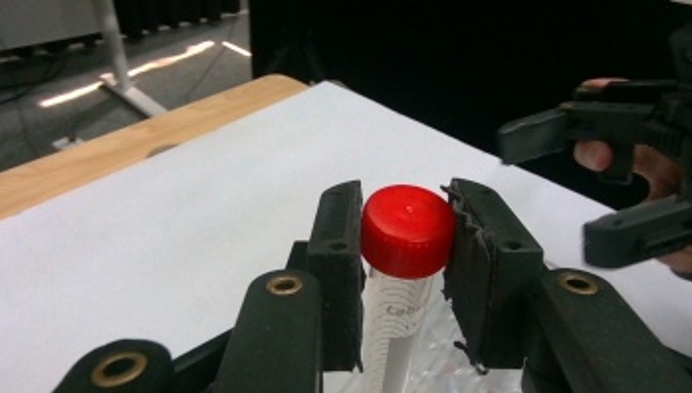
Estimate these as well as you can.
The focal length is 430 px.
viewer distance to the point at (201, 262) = 349 mm
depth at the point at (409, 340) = 112 mm
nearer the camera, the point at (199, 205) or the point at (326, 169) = The point at (199, 205)
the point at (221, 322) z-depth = 309 mm
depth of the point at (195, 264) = 347 mm
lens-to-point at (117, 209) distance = 387 mm
